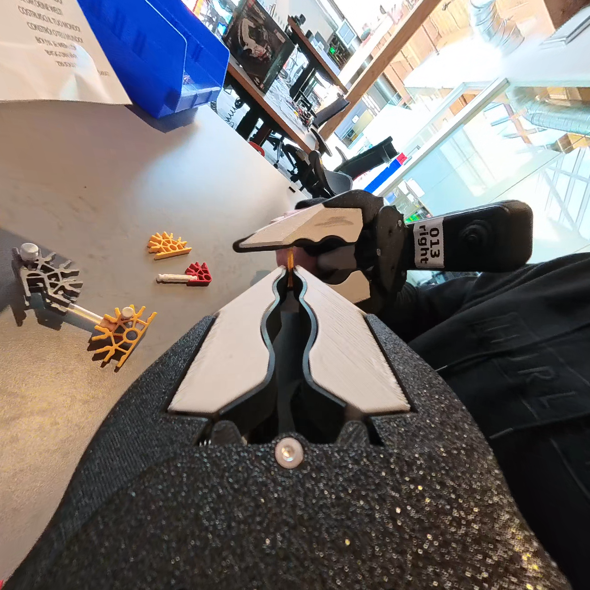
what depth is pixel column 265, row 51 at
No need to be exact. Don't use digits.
one hundred thirty-two centimetres
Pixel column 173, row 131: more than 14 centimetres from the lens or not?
yes
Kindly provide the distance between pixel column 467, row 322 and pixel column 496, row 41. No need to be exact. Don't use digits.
four hundred ninety centimetres
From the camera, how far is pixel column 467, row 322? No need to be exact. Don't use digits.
twenty-eight centimetres
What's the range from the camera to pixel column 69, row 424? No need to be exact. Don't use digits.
twelve centimetres
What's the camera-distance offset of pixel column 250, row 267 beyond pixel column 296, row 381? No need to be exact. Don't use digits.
eight centimetres
